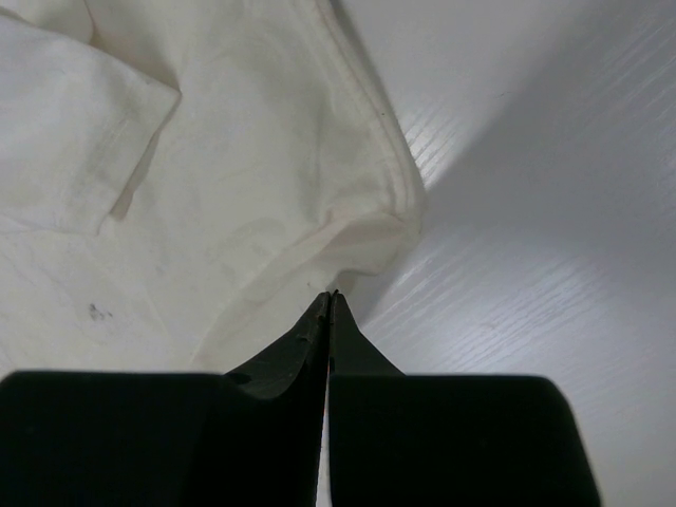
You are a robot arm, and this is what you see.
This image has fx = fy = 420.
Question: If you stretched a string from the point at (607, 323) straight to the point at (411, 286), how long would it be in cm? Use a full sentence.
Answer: distance from the point at (607, 323) to the point at (411, 286) is roughly 8.0 cm

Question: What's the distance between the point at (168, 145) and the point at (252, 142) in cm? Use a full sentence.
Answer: Measured point to point, the point at (168, 145) and the point at (252, 142) are 5.0 cm apart.

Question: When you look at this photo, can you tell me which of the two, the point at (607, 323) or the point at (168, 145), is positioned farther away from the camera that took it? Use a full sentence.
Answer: For the point at (607, 323) versus the point at (168, 145), the deeper object is the point at (168, 145).

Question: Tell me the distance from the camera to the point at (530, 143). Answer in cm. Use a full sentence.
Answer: The point at (530, 143) appears at a camera distance of 14.9 cm.

